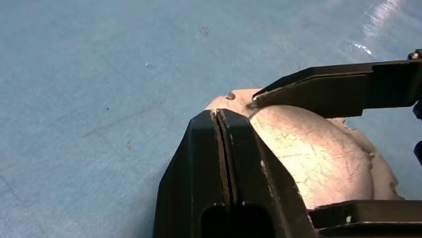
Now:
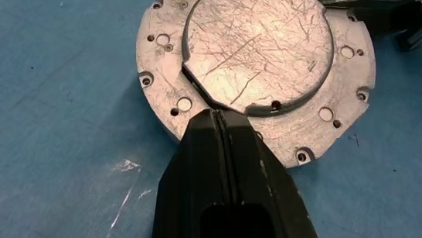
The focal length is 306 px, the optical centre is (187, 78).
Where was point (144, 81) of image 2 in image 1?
hidden
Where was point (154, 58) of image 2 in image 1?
hidden
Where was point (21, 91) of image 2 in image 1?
[93, 125]
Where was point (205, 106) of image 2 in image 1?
hidden
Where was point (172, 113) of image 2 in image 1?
hidden
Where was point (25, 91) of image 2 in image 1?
[96, 126]
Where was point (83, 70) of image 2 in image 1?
[147, 125]
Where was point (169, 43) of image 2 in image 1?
hidden
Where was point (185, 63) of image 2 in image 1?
hidden
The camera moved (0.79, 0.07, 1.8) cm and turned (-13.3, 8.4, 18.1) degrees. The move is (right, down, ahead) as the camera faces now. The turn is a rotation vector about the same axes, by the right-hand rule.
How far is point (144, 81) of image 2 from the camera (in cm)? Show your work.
Same point in image 1: hidden, so can't triangulate
Estimated depth ~ 11.4 cm
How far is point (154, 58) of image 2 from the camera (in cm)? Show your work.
Same point in image 1: hidden, so can't triangulate
Estimated depth ~ 11.6 cm
